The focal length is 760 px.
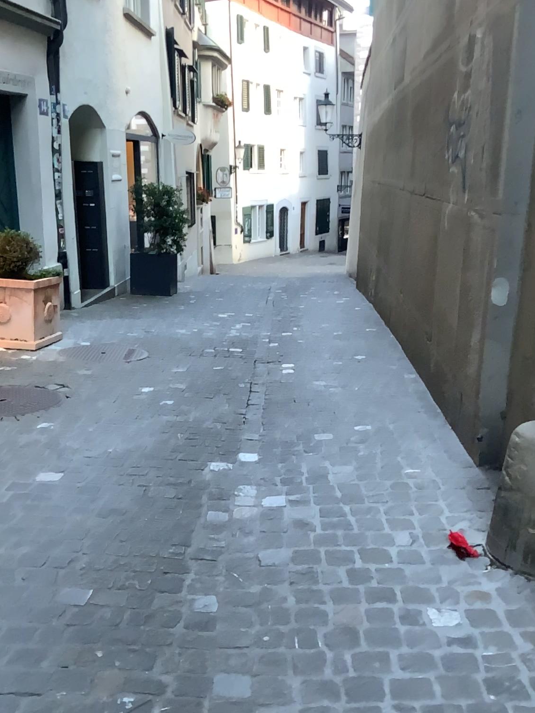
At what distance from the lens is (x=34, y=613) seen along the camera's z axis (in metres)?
2.22

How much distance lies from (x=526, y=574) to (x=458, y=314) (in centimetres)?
180

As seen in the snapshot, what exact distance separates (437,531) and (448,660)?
80 cm

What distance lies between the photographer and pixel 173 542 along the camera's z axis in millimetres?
2723

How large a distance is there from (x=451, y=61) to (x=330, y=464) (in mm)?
2438

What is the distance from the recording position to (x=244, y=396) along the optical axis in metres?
4.76

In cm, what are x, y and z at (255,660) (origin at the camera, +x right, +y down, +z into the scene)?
(-3, 82, 204)

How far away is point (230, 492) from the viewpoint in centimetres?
322

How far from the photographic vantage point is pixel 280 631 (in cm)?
218

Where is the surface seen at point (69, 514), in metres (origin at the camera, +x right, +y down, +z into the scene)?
(-0.76, 0.61, 2.92)

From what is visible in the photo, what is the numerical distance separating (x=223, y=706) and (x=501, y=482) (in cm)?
128

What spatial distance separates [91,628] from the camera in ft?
7.10

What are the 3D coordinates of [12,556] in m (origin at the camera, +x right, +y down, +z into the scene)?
(-0.86, 0.68, 2.57)

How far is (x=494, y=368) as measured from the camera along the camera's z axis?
336 centimetres

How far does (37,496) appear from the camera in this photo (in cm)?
309

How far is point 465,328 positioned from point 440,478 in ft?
2.88

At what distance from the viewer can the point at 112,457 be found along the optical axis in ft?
11.7
